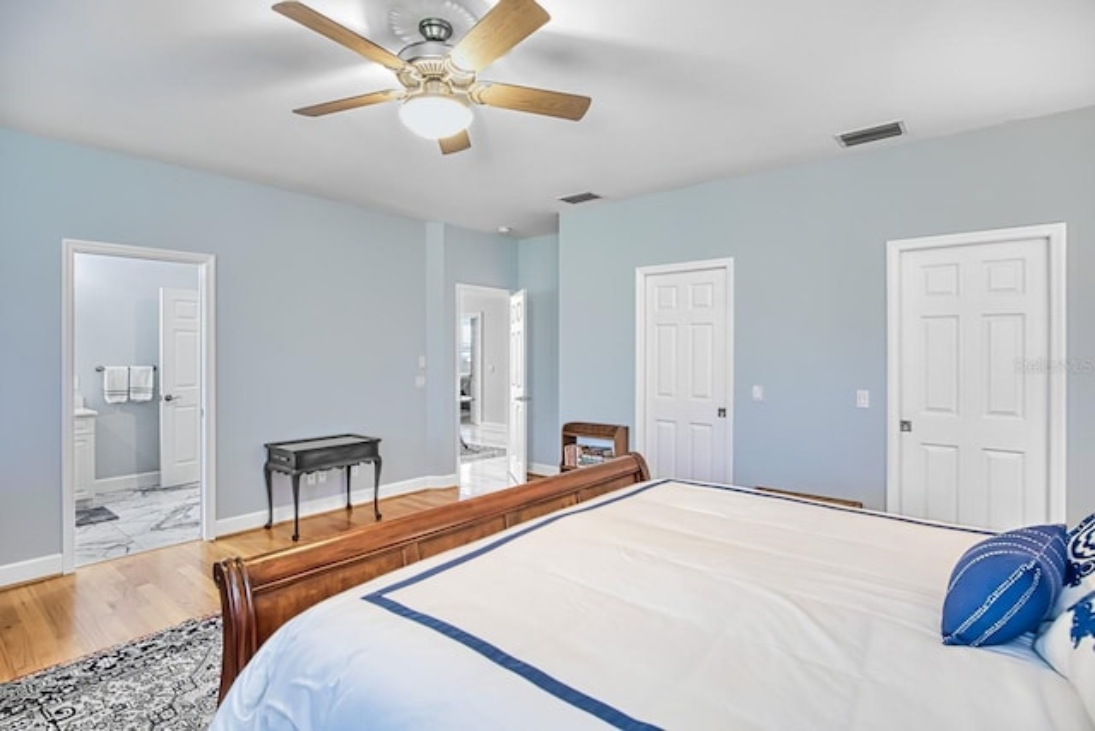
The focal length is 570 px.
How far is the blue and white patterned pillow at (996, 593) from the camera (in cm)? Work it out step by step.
Edges: (947, 585), (1063, 585)
Real size ≈ 24.9 cm
Size in the image = 1063 − 947 = 116 px
Distance = focal length × real size / size in the image = 570 × 24.9 / 116 = 122.4 cm
